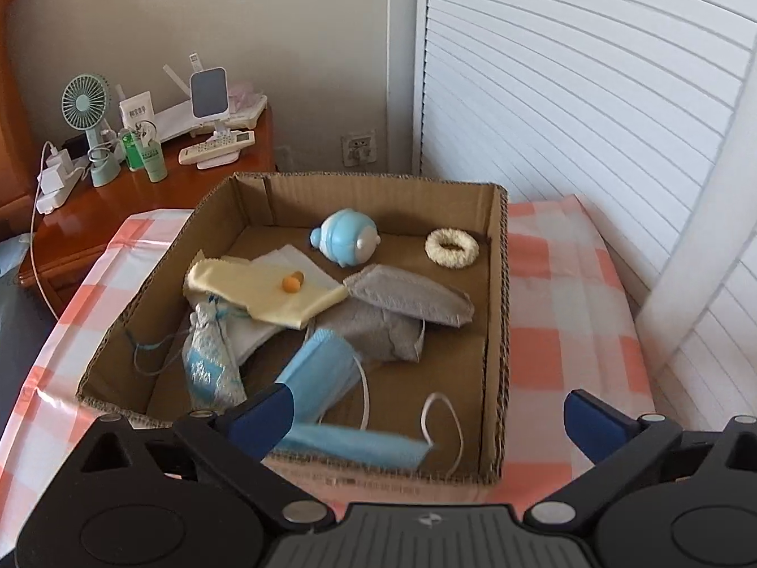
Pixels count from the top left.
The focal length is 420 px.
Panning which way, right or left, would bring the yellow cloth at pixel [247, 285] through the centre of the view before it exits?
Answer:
Left.
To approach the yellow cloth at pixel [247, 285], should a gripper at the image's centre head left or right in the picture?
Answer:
Left.
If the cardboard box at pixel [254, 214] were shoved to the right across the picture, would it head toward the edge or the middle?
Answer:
The middle.
